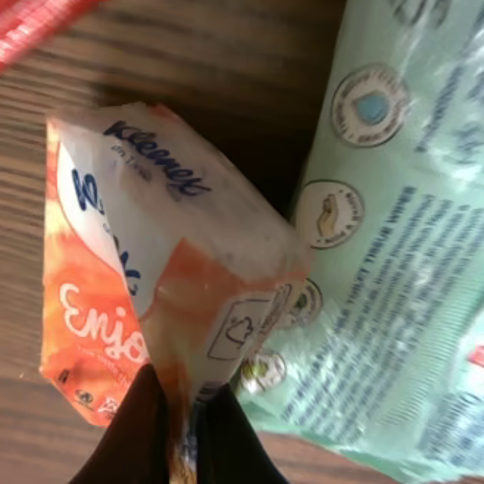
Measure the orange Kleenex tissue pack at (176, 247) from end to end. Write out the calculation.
Real size ≈ 5.5 cm
Edge pixels: (172, 417), (179, 120)
Size in the image = √((179 − 172)² + (417 − 120)²) = 297 px
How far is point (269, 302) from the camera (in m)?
0.074
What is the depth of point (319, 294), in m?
0.089
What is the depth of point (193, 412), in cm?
7.5
